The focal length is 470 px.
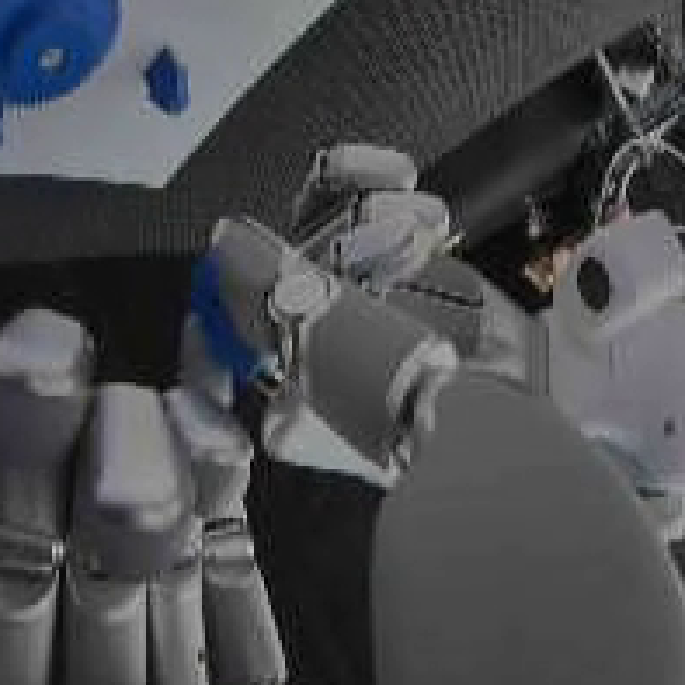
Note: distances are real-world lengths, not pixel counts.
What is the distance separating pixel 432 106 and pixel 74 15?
1.291 ft

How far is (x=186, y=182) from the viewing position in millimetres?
342

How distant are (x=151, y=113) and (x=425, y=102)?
0.30 meters

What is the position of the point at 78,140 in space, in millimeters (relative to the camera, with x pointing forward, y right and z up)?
(221, -138, 91)

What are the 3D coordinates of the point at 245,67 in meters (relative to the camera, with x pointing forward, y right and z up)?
(0.260, -0.054, 0.131)

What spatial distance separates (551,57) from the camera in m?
0.49

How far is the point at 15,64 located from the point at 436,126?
0.47 m

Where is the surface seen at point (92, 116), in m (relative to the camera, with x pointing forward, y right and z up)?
(0.214, -0.125, 0.098)

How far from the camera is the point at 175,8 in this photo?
0.625 feet

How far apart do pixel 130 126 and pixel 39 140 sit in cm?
5.3

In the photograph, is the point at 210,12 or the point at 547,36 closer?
the point at 210,12

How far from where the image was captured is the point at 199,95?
0.843ft

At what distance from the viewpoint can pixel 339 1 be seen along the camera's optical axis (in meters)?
0.25

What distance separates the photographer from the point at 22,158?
7.95 inches

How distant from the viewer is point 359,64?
33.0cm

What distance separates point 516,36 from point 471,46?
5.9cm

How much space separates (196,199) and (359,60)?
0.16 metres

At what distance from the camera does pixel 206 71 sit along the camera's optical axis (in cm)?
24.3

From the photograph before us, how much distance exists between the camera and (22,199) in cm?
23.2

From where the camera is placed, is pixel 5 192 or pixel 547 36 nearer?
pixel 5 192
